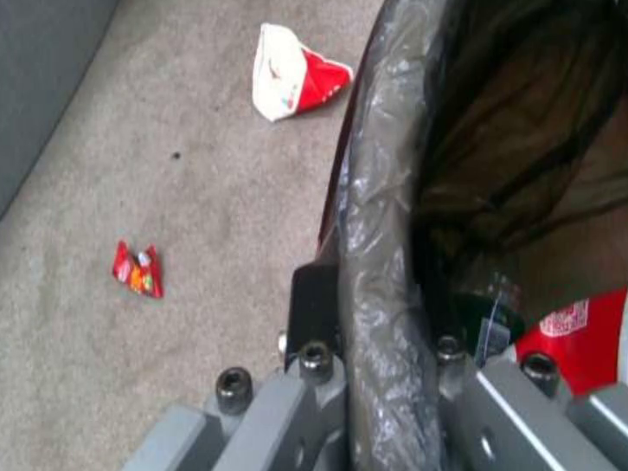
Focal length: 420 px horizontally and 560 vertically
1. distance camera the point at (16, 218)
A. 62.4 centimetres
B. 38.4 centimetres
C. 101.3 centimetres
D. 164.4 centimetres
A
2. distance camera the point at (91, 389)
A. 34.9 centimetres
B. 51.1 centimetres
B
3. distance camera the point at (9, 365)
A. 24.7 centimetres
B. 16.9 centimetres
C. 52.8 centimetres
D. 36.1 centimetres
C
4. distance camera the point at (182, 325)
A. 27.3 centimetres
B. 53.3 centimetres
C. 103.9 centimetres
B
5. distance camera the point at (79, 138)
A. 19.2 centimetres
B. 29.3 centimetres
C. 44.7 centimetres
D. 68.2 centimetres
D
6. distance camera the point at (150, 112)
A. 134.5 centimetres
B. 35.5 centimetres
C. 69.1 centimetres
C
